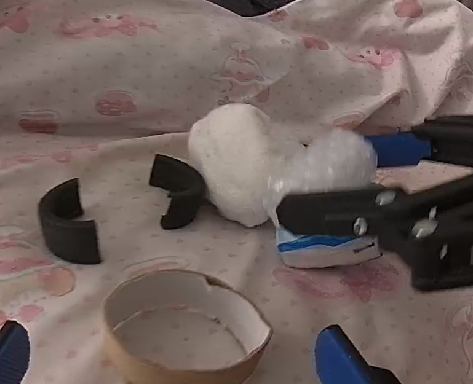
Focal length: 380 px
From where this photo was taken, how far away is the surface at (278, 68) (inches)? 12.5 in.
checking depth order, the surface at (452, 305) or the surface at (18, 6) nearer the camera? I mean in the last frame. The surface at (452, 305).
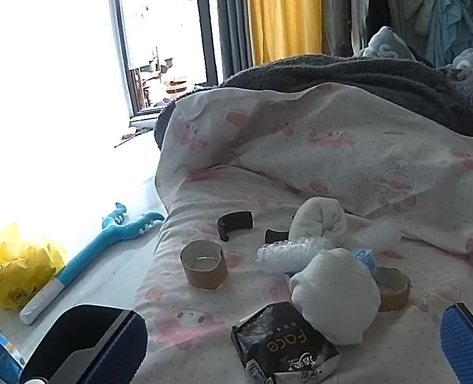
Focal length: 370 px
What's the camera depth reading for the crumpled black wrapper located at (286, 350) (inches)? 9.4 in.
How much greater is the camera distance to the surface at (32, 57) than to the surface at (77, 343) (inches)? 31.3 in.
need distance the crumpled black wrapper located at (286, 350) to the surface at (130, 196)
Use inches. 56.8 in.
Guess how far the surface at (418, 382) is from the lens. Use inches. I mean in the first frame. 5.6 in.
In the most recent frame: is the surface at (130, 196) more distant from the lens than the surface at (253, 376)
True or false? True.
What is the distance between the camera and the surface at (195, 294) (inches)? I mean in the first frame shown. 5.5 in.
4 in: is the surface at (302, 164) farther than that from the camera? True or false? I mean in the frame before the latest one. True.
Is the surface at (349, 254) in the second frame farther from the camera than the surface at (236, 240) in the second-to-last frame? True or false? True.
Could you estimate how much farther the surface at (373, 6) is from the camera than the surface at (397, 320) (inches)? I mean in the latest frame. 54.0 in.
